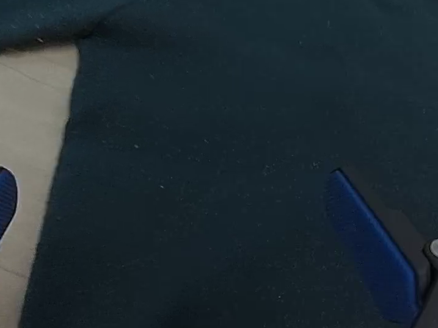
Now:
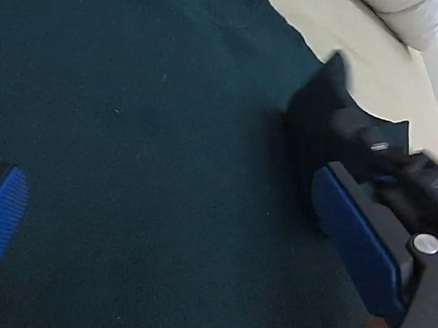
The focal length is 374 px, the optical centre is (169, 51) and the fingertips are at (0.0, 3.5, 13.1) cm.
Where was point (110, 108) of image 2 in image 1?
[296, 42]
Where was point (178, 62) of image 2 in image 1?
[337, 13]
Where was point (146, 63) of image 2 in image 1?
[315, 15]
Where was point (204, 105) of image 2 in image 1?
[362, 37]
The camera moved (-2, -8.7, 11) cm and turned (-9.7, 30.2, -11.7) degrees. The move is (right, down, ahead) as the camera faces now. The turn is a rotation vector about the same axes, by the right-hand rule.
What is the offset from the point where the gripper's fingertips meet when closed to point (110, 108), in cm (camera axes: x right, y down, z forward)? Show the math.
Same point in image 1: (296, 42)
Lens distortion: small
Without the rotation = (296, 42) rotated by (9.7, -30.2, 11.7) degrees = (100, -16)
Disparity in y = -16 - 108 = -124 px
Pixels from centre = -16 - 51 = -67 px
Depth = (focal length × move down - pixels from centre × move ahead) / disparity = (374 × (-8.7) - (-67) × 11) / (-124) = (-3253.8 - (-737)) / (-124) = -2516.8 / (-124) = 20.3 cm
Right of the camera = (x - centre x) × depth / focal length = (110 - 169) × 20.3 / 374 = -3.2 cm
Down from the camera = (y - centre y) × depth / focal length = (108 - 51) × 20.3 / 374 = 3.1 cm
From the fingertips = (right, down, depth) - fingertips = (-3.2, 3.1, 20.3) - (0.0, 3.5, 13.1) = (-3.2, -0.4, 7.2) cm
Between the fingers? no
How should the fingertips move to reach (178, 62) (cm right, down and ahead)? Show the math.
Same point in image 1: (337, 13)
Lens distortion: large, but it has little effect on this depth
Without the rotation = (337, 13) rotated by (9.7, -30.2, 11.7) degrees = (142, -34)
Disparity in y = -34 - 62 = -96 px
Pixels from centre = -34 - 51 = -85 px
Depth = (focal length × move down - pixels from centre × move ahead) / disparity = (374 × (-8.7) - (-85) × 11) / (-96) = (-3253.8 - (-935)) / (-96) = -2318.8 / (-96) = 24.2 cm
Right of the camera = (x - centre x) × depth / focal length = (178 - 169) × 24.2 / 374 = 0.6 cm
Down from the camera = (y - centre y) × depth / focal length = (62 - 51) × 24.2 / 374 = 0.7 cm
From the fingertips = (right, down, depth) - fingertips = (0.6, 0.7, 24.2) - (0.0, 3.5, 13.1) = (0.6, -2.8, 11.1) cm
Between the fingers? no
